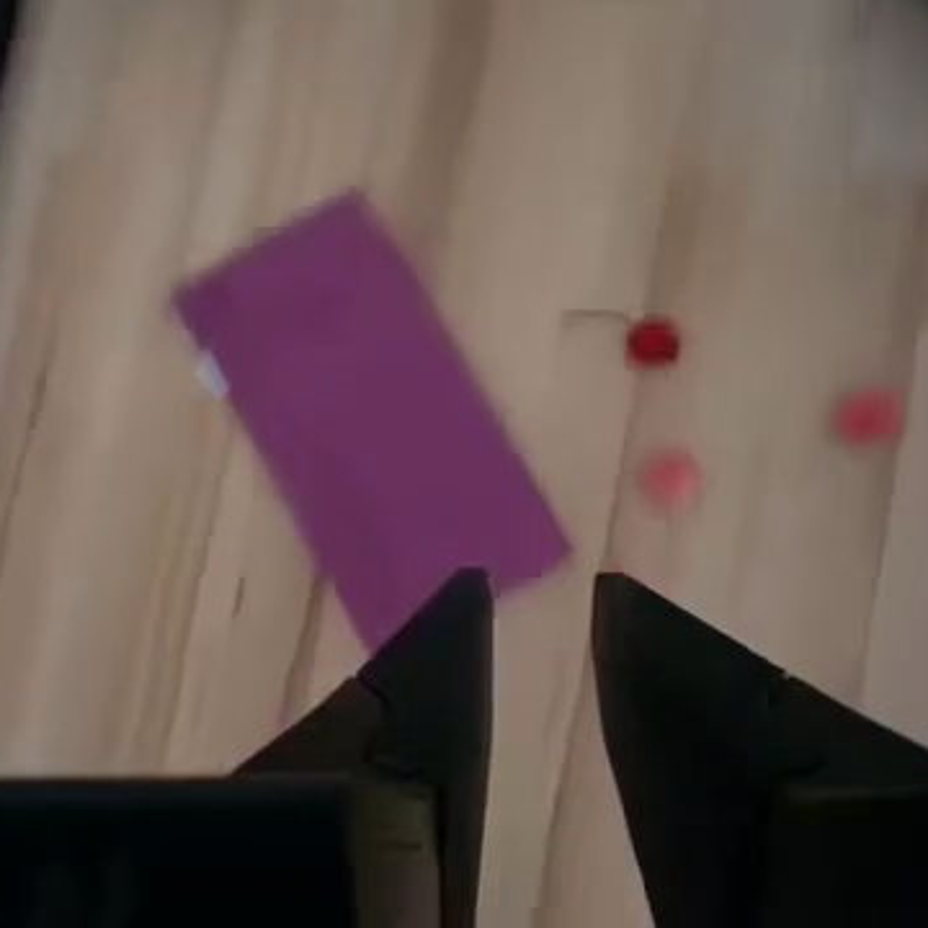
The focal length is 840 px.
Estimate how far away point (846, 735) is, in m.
0.064
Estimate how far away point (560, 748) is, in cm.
42.6
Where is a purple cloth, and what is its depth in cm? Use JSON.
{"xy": [403, 480], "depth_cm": 43.7}
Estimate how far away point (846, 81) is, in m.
0.453
